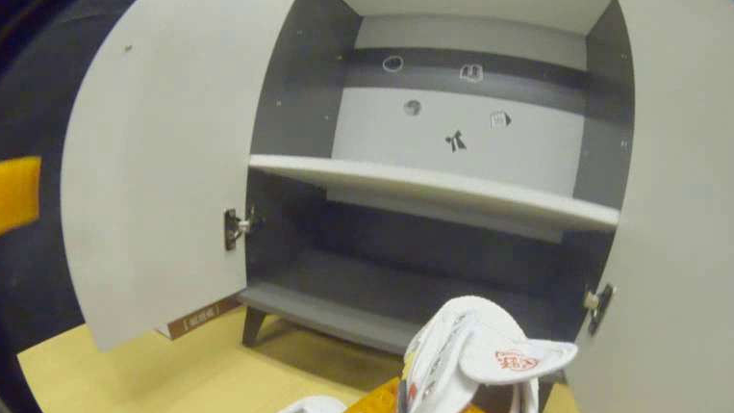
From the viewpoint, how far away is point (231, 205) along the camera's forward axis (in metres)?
0.40

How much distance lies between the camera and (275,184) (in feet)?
1.58

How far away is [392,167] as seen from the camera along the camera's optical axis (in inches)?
13.00

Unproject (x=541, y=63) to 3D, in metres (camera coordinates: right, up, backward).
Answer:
(0.327, 0.351, -0.490)

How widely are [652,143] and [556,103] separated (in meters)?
0.35

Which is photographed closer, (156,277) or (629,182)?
(629,182)

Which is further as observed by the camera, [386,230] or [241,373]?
[386,230]

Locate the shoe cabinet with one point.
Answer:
[424,195]

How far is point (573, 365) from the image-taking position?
0.23 m

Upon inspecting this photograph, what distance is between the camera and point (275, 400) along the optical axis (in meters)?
0.31

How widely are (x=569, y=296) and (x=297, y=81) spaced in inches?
22.46

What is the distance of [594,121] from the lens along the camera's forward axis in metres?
0.39

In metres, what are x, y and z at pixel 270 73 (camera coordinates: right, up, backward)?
(-0.150, 0.235, -0.416)

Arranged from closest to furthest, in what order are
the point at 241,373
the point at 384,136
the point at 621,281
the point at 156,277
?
1. the point at 621,281
2. the point at 156,277
3. the point at 241,373
4. the point at 384,136

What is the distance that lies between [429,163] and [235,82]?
392mm

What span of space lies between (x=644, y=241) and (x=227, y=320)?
2.062 feet

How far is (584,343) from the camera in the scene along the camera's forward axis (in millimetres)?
228

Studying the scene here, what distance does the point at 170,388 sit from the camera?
289 millimetres
